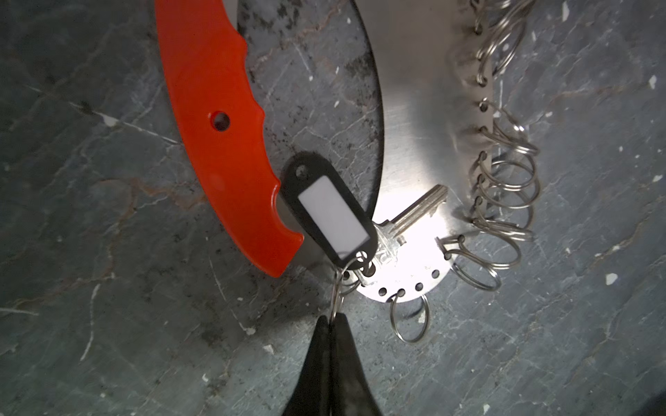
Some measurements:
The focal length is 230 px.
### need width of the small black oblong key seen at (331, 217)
24 millimetres or so.

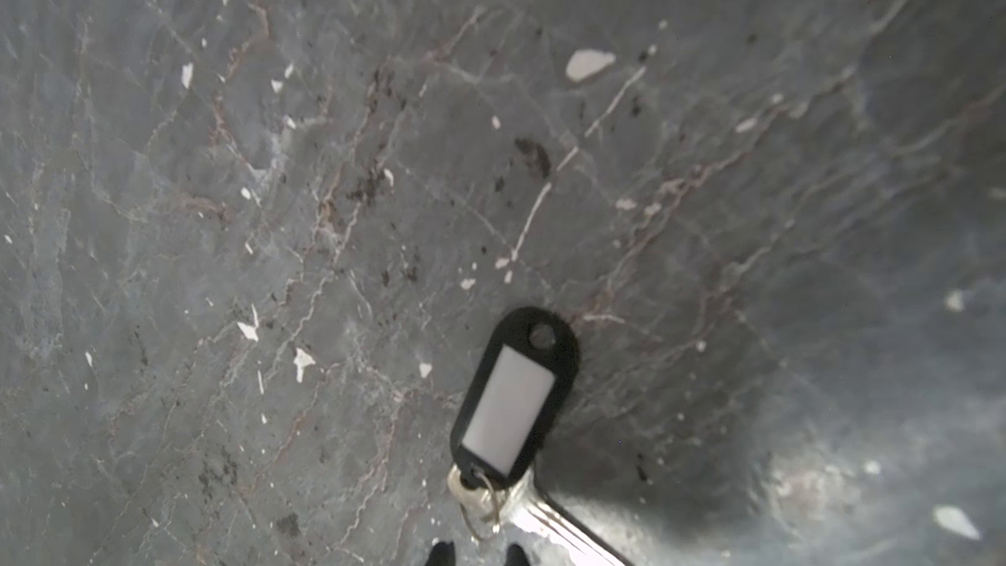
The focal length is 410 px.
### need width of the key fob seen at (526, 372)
22 millimetres or so.

